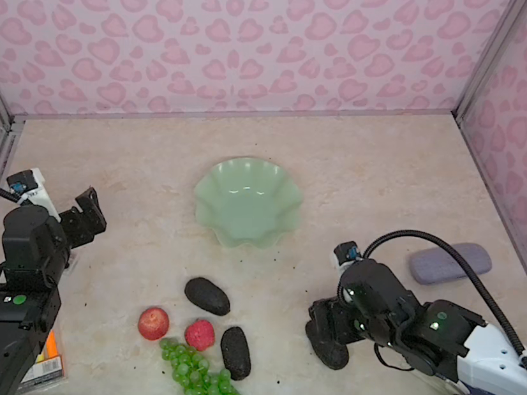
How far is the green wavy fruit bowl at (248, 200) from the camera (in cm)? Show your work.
Edges: (194, 200), (302, 200)
Real size ≈ 22.9 cm
Apparent size = 302 − 194 = 108 px
Focal length ≈ 480 px
Depth = focal length × real size ÷ apparent size = 480 × 22.9 ÷ 108 = 101.8 cm
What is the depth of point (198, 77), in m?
1.180
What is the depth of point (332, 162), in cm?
114.3
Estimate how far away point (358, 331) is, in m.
0.710
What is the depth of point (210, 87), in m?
1.210
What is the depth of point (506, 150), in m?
1.103
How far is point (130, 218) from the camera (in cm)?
104.3
